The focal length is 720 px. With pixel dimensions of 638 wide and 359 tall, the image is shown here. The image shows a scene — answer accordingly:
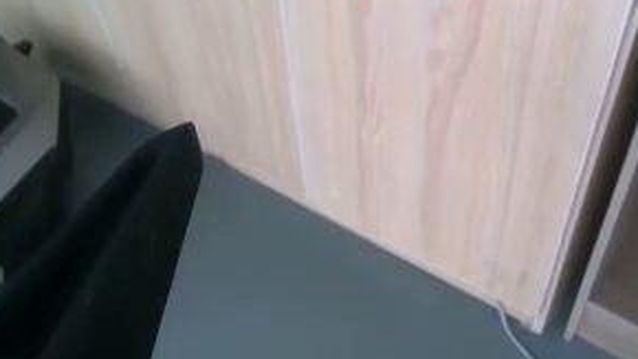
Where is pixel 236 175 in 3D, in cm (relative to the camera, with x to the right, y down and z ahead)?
(-13.9, -0.5, 128.8)

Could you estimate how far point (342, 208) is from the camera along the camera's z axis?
112.7cm

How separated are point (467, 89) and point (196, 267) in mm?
577

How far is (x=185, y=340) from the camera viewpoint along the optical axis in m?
1.119

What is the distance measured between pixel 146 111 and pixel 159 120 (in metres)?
0.030

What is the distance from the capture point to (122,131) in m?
1.353

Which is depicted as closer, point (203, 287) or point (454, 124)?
point (454, 124)

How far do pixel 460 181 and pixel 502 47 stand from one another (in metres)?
0.228

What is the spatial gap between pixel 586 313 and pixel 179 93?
71.2 centimetres

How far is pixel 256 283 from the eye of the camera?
1164 mm

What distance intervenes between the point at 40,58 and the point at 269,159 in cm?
53.1

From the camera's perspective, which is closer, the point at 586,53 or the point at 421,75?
the point at 586,53

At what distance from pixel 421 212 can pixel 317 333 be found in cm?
25.3

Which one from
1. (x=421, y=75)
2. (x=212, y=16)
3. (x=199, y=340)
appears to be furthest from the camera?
(x=199, y=340)

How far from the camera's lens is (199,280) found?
1.177 metres

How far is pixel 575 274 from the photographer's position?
3.275 ft

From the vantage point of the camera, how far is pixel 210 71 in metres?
1.094

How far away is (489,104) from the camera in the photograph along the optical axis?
2.633ft

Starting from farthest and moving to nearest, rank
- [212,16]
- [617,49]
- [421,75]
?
1. [212,16]
2. [421,75]
3. [617,49]

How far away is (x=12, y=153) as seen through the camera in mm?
1130

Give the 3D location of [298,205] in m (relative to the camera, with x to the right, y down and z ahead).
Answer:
(-0.032, 0.047, 1.240)

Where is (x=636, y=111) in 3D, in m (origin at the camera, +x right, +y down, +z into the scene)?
(0.362, -0.077, 0.786)

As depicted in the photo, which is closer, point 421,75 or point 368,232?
point 421,75
